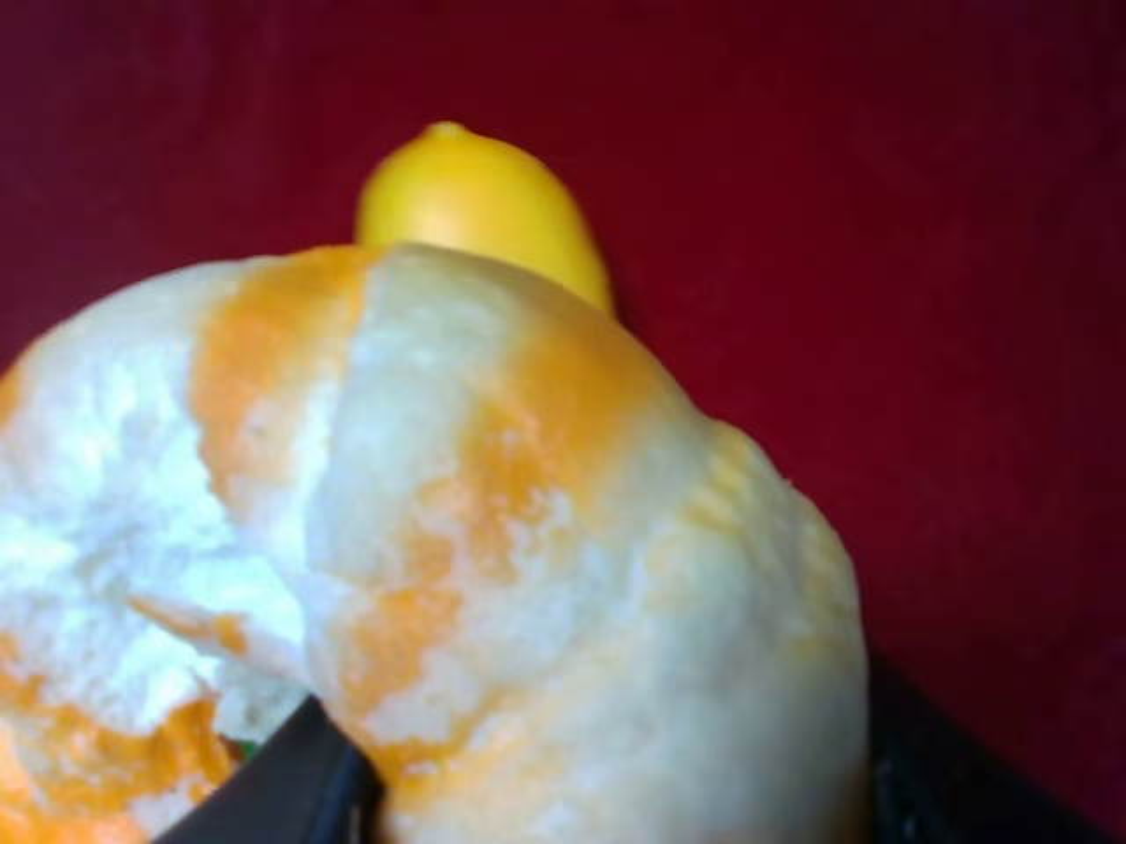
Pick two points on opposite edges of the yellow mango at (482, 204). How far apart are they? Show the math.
True size ≈ 5.2 cm
Edge pixels: (374, 173), (592, 236)
Size in the image = sqrt((592 - 374)^2 + (236 - 173)^2) = 227 px
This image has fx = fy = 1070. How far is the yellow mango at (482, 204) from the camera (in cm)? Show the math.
Depth = focal length * true size / size in the image = 1070 * 5.2 / 227 = 24.5 cm
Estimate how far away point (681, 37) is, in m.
0.271
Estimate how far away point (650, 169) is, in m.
0.277
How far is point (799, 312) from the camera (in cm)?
28.7
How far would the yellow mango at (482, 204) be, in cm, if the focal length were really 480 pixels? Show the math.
Depth = focal length * true size / size in the image = 480 * 5.2 / 227 = 11.0 cm
